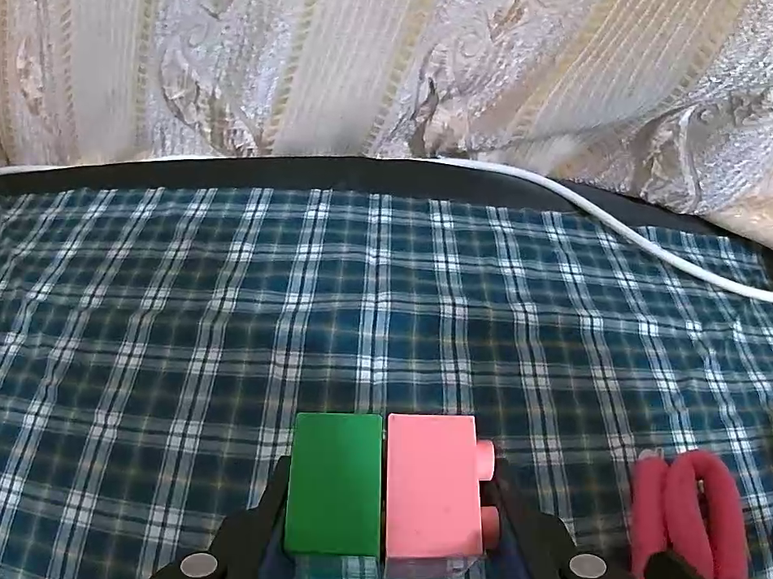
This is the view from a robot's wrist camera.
What does the green brick at pixel [336, 461] measure across? -> Close to 0.019 m.
please estimate depth for the green brick at pixel [336, 461] -> It's about 0.101 m away.
